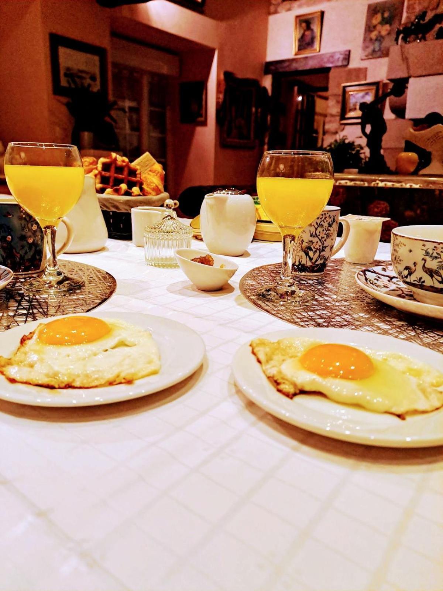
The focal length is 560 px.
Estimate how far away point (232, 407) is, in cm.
45.7
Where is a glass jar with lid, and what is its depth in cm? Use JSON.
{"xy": [166, 239], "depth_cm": 81.1}
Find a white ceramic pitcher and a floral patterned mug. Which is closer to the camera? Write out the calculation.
White ceramic pitcher: at (85, 222), depth ≈ 86.0 cm
Floral patterned mug: at (319, 242), depth ≈ 74.6 cm
Comparison: 74.6 < 86.0
Closer: floral patterned mug
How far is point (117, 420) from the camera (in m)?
0.437
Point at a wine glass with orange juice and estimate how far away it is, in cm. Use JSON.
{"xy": [292, 208], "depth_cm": 66.9}
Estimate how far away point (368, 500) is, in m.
0.386
